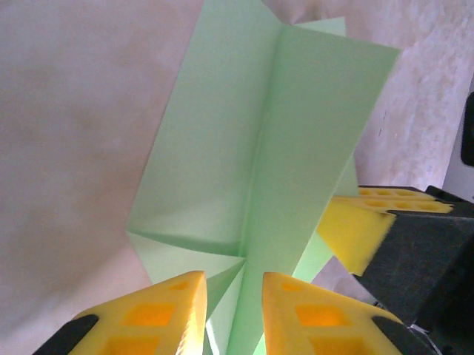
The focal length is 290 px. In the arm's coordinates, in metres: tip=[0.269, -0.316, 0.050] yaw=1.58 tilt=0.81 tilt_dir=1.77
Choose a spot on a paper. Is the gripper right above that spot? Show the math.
Paper: pixel (272, 101)
Going straight down, the gripper lands at: (174, 247)
Gap right in the image ~ 0.050 m
Gap up in the image ~ 0.055 m
Image right, in the arm's axes = (cos(yaw), sin(yaw)) = (cos(1.58), sin(1.58)) = (-0.009, 1.000)
Image up, in the arm's axes = (-sin(yaw), cos(yaw)) = (-1.000, -0.009)
Move = gap right * image right + gap up * image up = 0.050 * (-0.009, 1.000) + 0.055 * (-1.000, -0.009) = (-0.055, 0.050) m
Target = tip + move = (0.269, -0.316) + (-0.055, 0.050) = (0.214, -0.266) m
Distance to move = sqrt((-0.055)**2 + 0.050**2) = 0.074 m
Lined up (within 0.02 m)? 0.074 >= 0.02, so no
